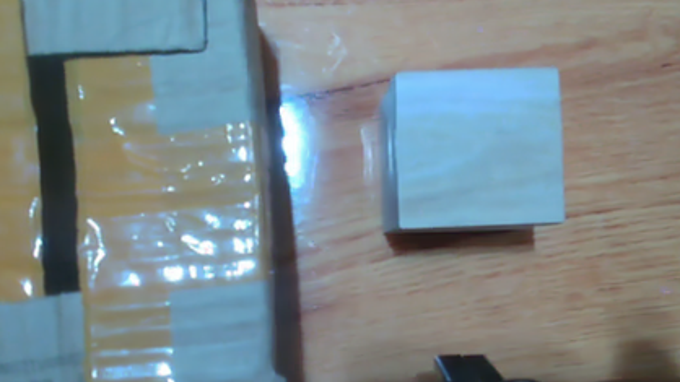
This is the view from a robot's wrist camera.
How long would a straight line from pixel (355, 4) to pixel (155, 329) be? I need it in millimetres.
187
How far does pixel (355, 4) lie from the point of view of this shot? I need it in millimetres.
331
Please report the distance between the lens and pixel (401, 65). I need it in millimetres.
330
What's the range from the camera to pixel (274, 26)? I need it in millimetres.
328
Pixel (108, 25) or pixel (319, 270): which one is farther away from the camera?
pixel (319, 270)
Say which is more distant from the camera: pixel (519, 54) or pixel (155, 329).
pixel (519, 54)
